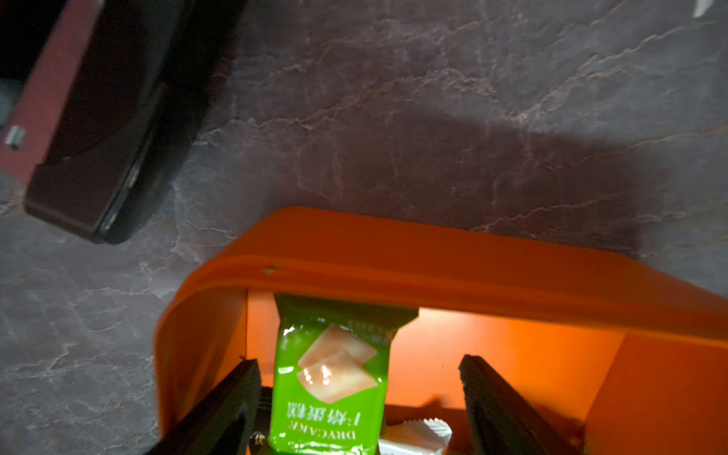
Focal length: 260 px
fingers to the green packet at 330,385 how far
around 1.2 centimetres
